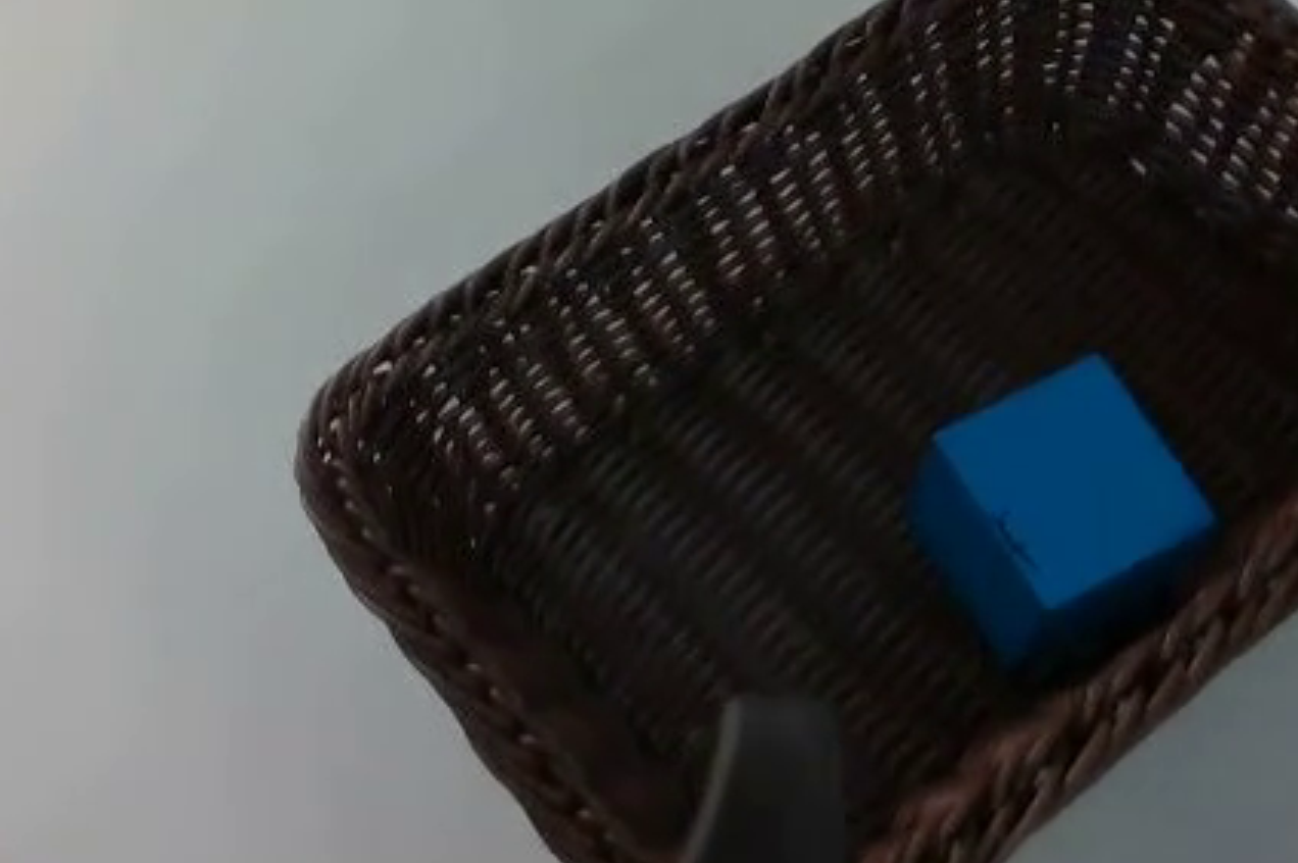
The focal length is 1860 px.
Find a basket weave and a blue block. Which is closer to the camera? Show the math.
Basket weave: at (604, 481), depth ~ 53.6 cm
Blue block: at (1054, 509), depth ~ 45.8 cm
Depths: 45.8 < 53.6
Closer to the camera: blue block
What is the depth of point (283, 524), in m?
0.540
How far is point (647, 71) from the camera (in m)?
0.625
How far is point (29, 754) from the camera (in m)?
0.506
